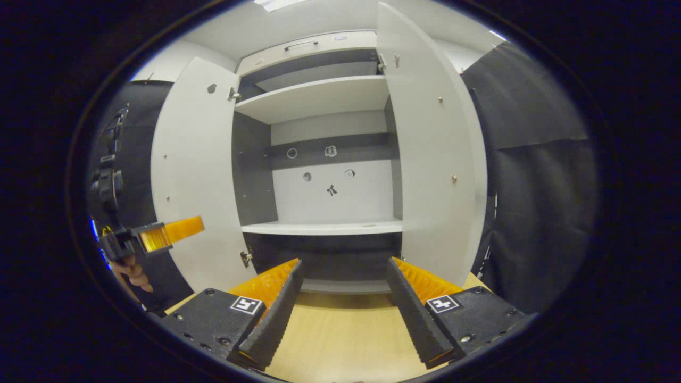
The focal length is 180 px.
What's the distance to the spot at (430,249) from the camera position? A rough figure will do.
20 cm.

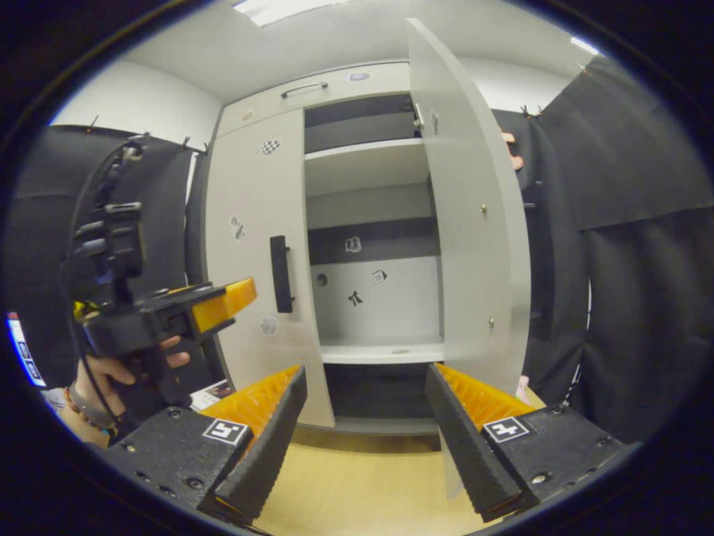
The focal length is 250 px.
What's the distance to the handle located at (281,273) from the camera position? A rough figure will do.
38 cm.

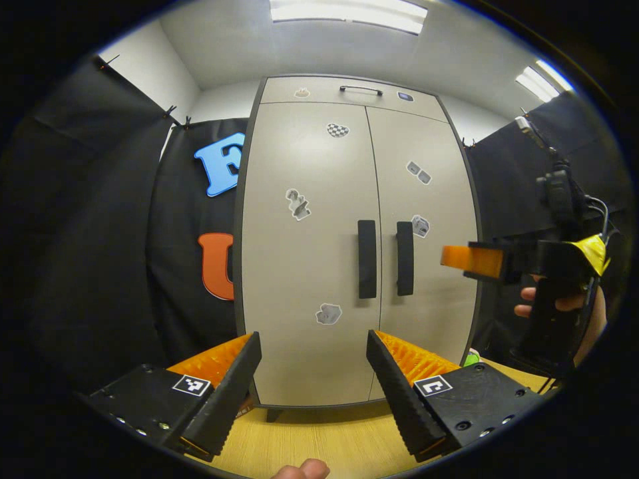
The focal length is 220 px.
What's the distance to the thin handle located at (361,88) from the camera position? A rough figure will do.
41 cm.

